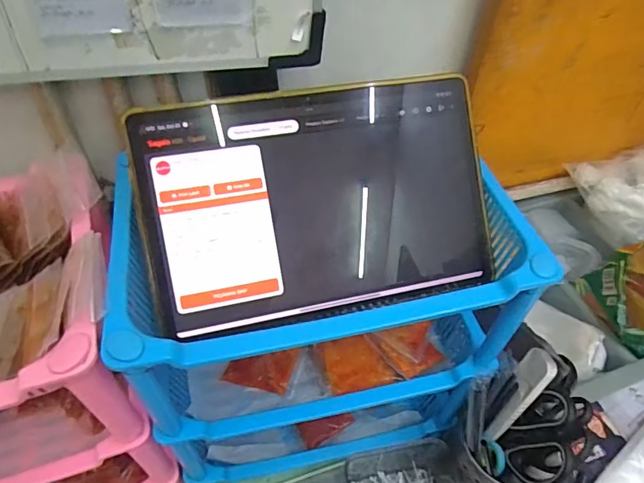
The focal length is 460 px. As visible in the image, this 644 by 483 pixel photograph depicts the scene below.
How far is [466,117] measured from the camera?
0.356m

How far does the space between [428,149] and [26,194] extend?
311mm

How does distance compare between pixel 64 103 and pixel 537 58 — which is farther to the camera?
pixel 537 58

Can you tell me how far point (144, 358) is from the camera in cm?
26.7

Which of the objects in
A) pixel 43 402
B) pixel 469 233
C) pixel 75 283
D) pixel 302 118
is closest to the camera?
pixel 75 283

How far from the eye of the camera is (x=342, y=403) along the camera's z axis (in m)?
0.413

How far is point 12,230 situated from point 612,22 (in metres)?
0.643

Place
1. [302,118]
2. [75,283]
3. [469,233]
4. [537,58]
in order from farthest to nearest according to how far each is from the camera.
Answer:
[537,58], [469,233], [302,118], [75,283]

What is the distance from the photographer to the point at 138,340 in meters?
0.271

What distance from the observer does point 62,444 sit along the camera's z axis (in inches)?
16.45

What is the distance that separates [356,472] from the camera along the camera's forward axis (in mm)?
538

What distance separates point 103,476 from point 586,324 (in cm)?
57.5

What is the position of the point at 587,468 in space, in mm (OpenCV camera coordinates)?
(301, 257, 520)

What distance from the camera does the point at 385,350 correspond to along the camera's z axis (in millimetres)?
432

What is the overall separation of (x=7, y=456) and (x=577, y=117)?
30.05 inches

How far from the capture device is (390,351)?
0.431m

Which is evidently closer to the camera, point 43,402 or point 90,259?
point 90,259

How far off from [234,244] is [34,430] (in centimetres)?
28.0

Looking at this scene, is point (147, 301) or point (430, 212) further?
point (430, 212)

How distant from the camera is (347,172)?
344 mm

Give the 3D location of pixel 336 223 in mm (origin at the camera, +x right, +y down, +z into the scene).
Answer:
(11, -14, 344)

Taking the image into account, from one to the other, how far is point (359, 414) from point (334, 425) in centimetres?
3.4

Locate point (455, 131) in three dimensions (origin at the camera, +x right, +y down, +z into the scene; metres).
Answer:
(0.104, -0.086, 0.357)
